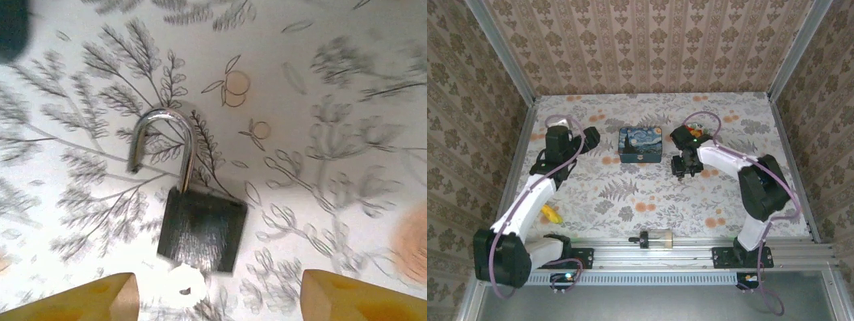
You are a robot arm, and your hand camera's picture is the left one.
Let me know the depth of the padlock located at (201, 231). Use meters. 0.122 meters
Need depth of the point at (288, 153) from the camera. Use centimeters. 12.6 centimeters
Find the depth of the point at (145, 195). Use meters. 0.132 meters
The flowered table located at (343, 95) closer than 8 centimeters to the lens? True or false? false
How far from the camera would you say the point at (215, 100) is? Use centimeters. 12.3 centimeters
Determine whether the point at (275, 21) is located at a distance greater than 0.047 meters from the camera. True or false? true
